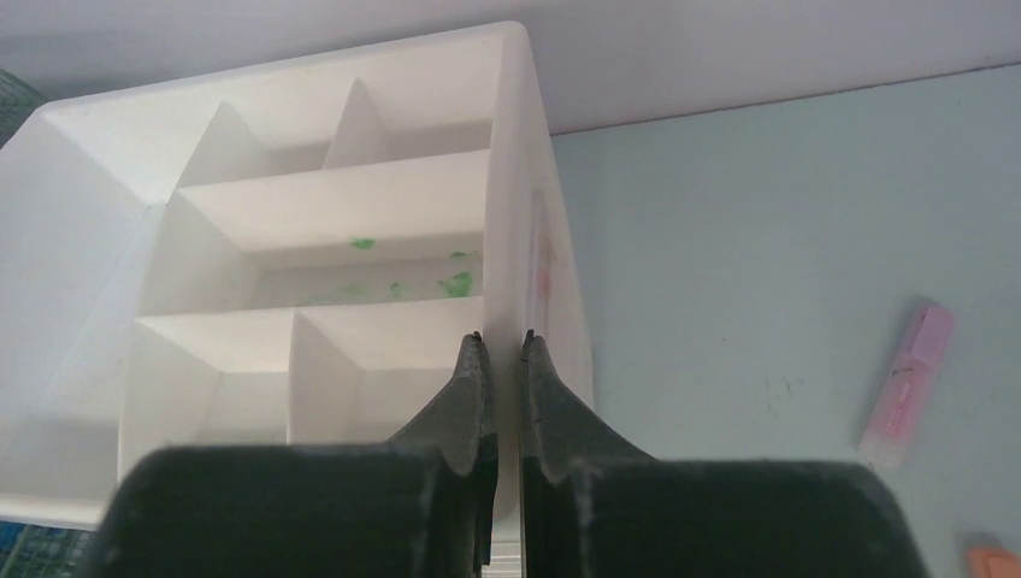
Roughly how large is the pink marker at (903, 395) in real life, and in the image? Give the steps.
Real size ≈ 11.5 cm
Edges: (876, 463), (939, 307)
Size in the image = sqrt((939 - 876)^2 + (463 - 307)^2) = 168 px
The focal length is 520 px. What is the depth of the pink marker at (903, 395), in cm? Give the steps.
Distance from the camera = focal length * real size / size in the image = 520 * 11.5 / 168 = 35.6 cm
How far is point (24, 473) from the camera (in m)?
0.208
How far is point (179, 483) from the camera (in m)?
0.032
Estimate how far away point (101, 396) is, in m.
0.228
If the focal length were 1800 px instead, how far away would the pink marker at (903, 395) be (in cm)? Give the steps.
Distance from the camera = focal length * real size / size in the image = 1800 * 11.5 / 168 = 123.2 cm
